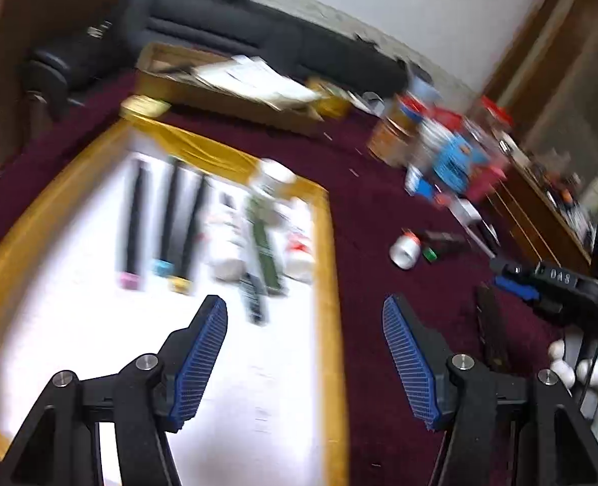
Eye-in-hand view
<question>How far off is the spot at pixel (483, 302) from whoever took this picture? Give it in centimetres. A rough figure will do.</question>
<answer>38 cm</answer>
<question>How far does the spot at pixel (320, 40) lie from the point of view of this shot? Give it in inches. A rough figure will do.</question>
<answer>53 in</answer>
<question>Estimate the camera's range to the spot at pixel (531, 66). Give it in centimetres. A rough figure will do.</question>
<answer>110 cm</answer>
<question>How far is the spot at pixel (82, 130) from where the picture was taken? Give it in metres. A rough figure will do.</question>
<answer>0.27 m</answer>
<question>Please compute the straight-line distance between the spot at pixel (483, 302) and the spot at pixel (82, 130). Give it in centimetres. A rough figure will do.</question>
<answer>56 cm</answer>
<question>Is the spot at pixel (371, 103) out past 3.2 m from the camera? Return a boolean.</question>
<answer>False</answer>
